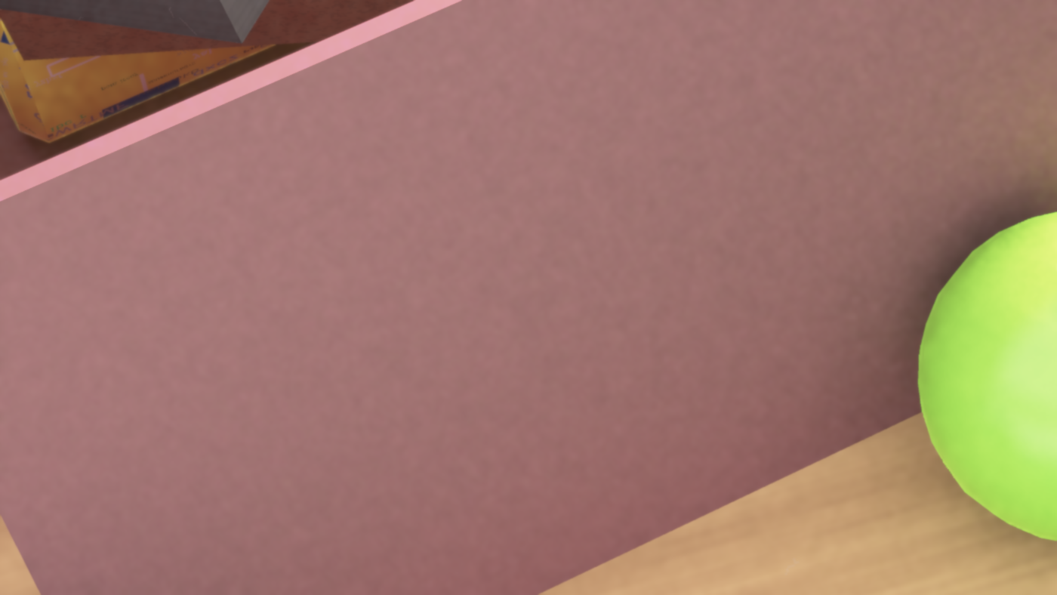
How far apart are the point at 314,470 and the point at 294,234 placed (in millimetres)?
65

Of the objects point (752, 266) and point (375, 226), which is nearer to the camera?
point (375, 226)

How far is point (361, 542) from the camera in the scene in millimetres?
613

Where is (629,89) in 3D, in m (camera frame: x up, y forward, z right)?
(0.042, 0.563, 0.020)

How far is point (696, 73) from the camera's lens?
0.568 meters

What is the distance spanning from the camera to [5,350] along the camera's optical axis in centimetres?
53.9

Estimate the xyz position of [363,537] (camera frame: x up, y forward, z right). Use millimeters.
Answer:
(-52, 612, -36)

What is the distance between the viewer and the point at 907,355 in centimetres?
64.9

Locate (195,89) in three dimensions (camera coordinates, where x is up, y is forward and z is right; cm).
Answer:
(5.9, 79.4, -9.4)

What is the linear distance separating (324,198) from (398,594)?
118 mm

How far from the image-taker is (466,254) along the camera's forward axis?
1.879 ft

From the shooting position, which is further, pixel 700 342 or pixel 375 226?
pixel 700 342

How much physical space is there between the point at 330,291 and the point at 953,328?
137mm

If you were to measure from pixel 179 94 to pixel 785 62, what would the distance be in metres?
0.265

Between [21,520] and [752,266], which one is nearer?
[21,520]

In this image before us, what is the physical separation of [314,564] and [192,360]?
7.1cm

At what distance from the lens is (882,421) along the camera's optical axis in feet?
2.167

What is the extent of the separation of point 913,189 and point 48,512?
19.9 cm

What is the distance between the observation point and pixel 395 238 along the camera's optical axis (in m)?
0.562

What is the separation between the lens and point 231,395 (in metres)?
0.570

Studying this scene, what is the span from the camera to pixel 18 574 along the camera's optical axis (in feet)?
2.240
